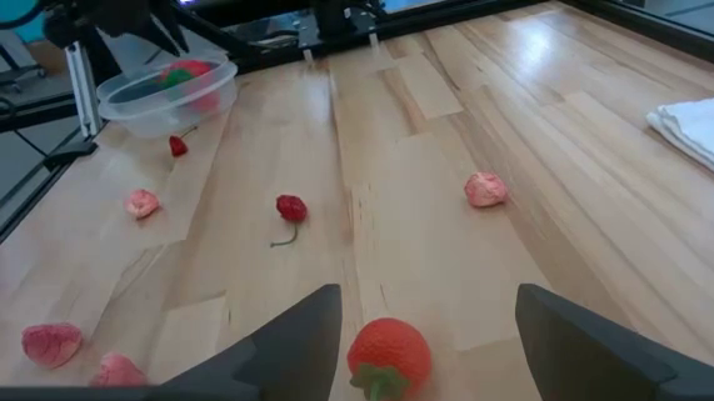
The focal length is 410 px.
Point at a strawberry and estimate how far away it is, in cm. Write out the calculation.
Position in the image: (390, 351)
Edge pixels: (349, 349), (414, 393)
Apparent size = √((414 - 349)² + (393 - 349)²) = 78 px
True size ≈ 3.8 cm
Distance = focal length × true size / apparent size = 410 × 3.8 / 78 = 20.0 cm
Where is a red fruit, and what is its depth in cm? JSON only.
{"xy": [179, 149], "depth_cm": 46.2}
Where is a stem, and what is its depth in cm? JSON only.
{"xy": [273, 244], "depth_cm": 31.0}
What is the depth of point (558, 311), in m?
0.086
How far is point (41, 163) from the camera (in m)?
0.499
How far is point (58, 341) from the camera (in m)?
0.256
